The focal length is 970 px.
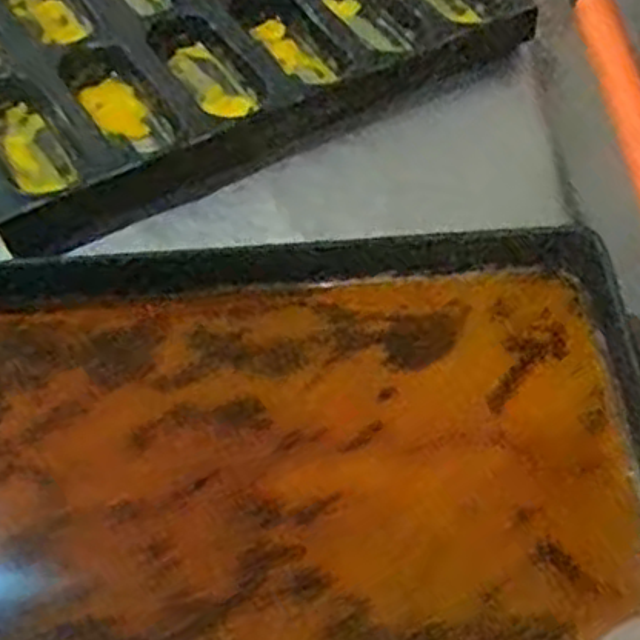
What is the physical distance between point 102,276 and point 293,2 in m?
0.438

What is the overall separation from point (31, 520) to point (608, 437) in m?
0.443

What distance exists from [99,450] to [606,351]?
16.43 inches

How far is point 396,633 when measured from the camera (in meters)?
0.663

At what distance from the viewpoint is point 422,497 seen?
0.732 meters

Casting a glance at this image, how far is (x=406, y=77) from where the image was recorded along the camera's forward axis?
1.037m

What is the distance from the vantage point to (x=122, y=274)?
2.802 ft

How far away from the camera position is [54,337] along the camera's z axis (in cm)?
82.8

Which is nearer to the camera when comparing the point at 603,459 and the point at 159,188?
the point at 603,459

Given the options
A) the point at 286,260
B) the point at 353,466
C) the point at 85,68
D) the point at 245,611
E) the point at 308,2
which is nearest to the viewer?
the point at 245,611

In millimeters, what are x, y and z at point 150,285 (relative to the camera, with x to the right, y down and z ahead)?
(-145, -29, 853)

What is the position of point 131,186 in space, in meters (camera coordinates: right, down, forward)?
(-0.177, -0.125, 0.941)

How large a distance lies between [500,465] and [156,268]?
1.120 ft

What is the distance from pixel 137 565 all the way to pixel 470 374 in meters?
0.300

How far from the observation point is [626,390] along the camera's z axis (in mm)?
765

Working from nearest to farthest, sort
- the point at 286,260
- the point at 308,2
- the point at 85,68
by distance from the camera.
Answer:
the point at 286,260
the point at 85,68
the point at 308,2

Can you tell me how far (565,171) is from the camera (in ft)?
3.573

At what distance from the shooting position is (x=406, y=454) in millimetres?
755

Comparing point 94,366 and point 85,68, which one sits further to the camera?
point 85,68

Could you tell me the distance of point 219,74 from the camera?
3.457ft

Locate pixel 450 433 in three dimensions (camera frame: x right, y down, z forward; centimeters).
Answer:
(10.4, 9.0, 76.3)

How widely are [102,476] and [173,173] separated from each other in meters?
0.327
